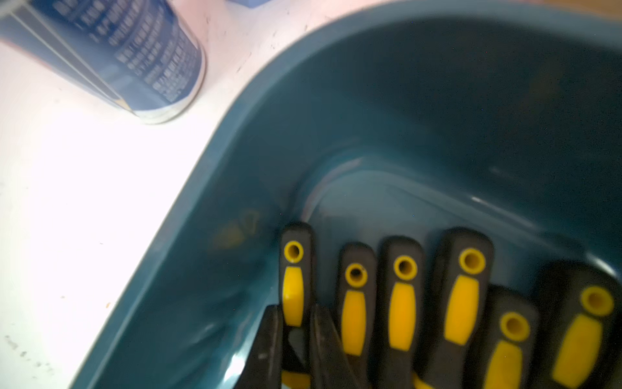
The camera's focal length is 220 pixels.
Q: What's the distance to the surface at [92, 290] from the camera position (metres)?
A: 0.124 metres
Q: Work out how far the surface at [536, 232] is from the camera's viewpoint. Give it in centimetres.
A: 9.2 centimetres
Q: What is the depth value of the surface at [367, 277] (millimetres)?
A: 92 millimetres
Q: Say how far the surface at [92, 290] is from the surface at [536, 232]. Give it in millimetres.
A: 223 millimetres
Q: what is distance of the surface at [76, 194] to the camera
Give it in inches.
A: 5.3 inches
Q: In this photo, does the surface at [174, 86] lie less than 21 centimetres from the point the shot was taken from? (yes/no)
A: yes
